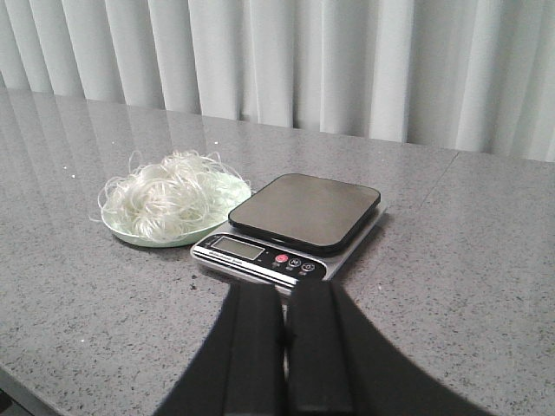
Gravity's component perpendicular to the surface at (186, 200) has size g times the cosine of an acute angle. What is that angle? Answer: 46°.
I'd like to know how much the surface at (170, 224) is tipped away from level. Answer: 68°.
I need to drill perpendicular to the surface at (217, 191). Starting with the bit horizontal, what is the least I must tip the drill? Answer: 45°.
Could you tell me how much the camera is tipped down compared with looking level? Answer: 28°.
